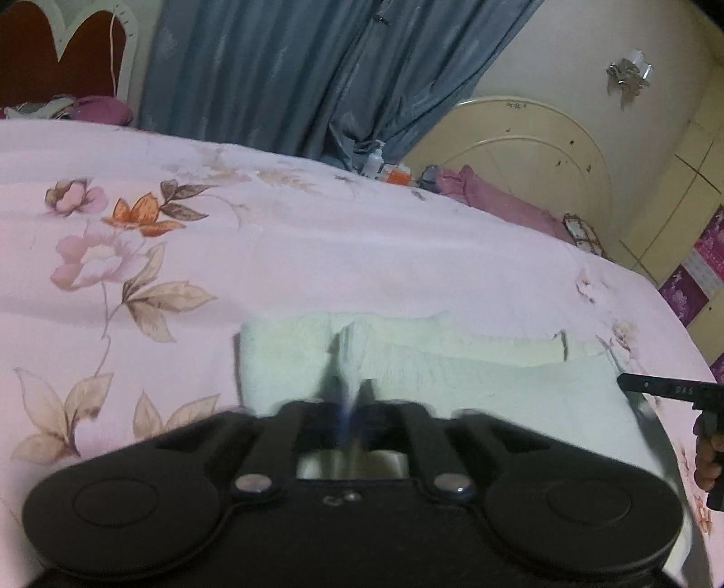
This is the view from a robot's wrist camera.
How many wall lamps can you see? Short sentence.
There is one wall lamp in view.
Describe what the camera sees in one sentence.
A black gripper is in front of a pale green-white garment on a pink flowered bedsheet, with a blue-grey curtain and a cream headboard behind.
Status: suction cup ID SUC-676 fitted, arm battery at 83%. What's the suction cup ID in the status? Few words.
SUC-676
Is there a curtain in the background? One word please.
Yes
Is pixel (x=126, y=461) at a shallower depth than pixel (x=459, y=167)? Answer in JSON.
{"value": true}
